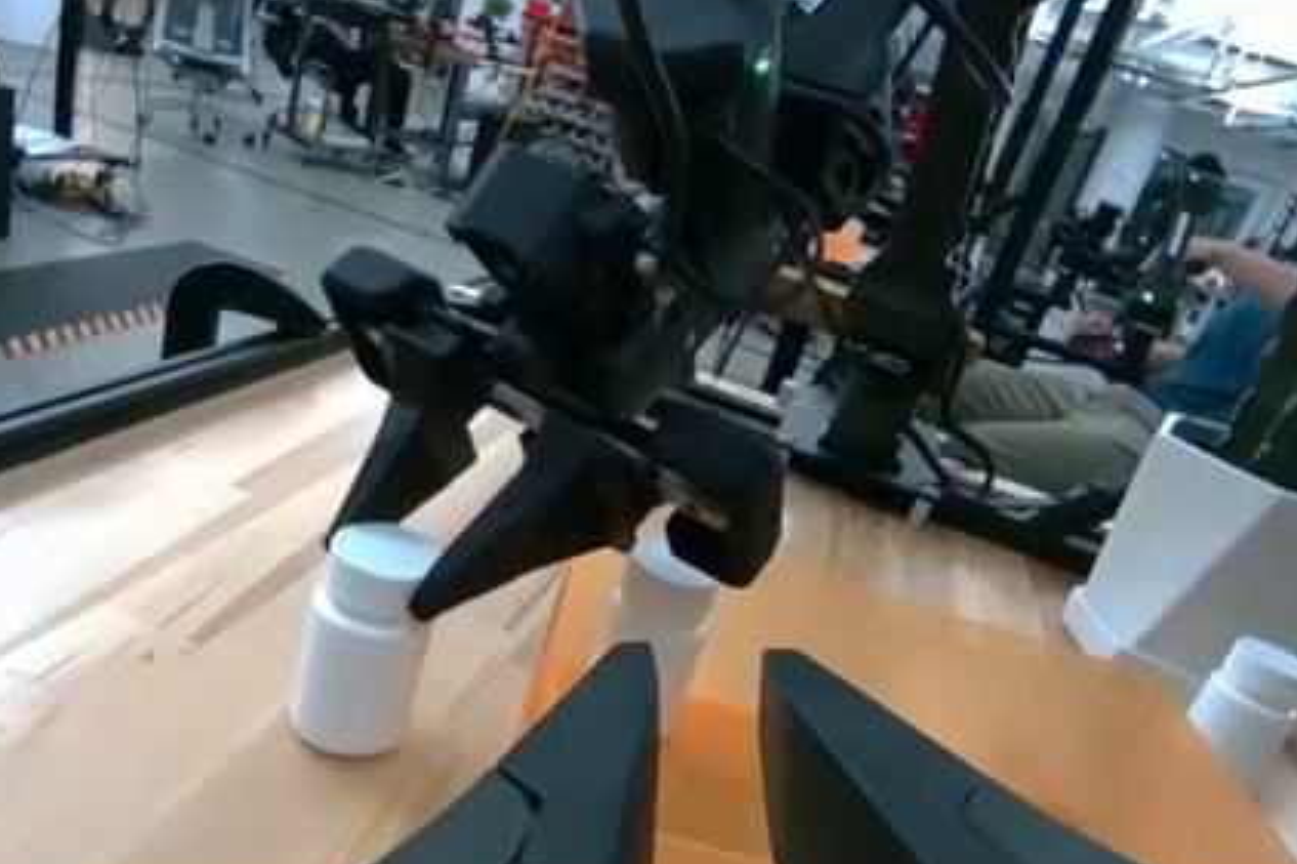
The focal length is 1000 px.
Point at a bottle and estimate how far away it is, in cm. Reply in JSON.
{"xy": [364, 644], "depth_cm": 31.5}
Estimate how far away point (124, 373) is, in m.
0.532
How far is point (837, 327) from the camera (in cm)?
70.5
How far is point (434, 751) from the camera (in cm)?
35.0
